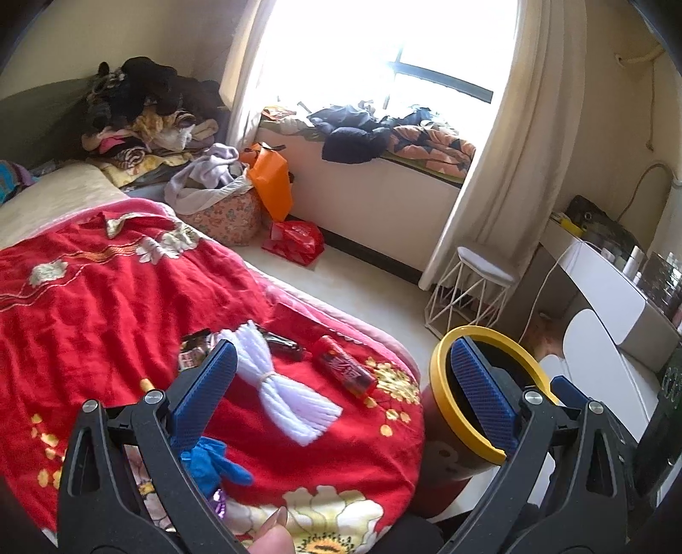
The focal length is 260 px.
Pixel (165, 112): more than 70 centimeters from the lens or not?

yes

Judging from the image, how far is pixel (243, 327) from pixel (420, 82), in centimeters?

Around 221.3 centimeters, point to point.

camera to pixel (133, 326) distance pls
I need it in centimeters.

About 25.6 centimeters.

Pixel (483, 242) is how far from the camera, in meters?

I'd estimate 1.229 meters.

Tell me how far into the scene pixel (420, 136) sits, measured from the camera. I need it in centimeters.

It's about 125.0 centimeters away.

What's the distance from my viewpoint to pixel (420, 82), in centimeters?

About 163.5 centimeters.

